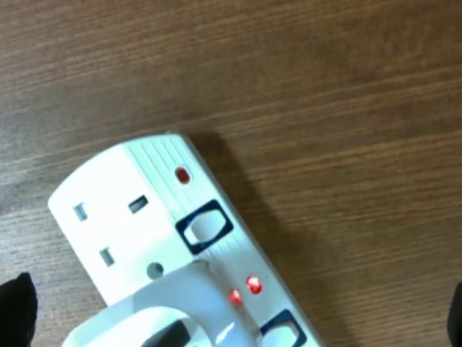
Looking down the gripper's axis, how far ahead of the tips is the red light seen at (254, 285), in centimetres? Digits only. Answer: 6.4
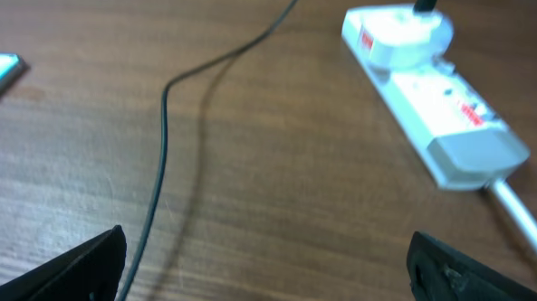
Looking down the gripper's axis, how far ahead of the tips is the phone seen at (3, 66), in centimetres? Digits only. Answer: 20.0
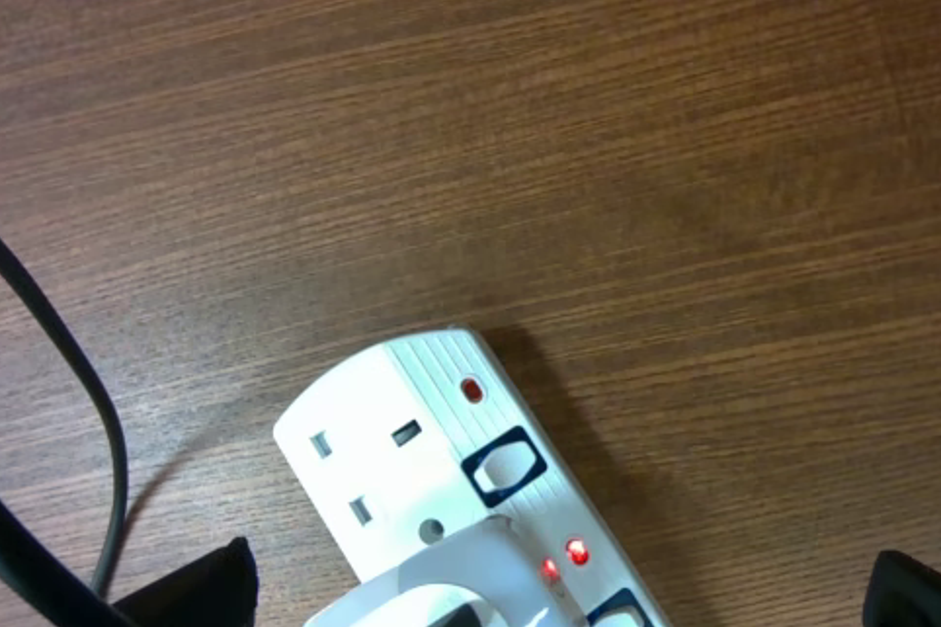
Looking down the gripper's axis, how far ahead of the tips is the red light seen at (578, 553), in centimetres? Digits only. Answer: 6.5
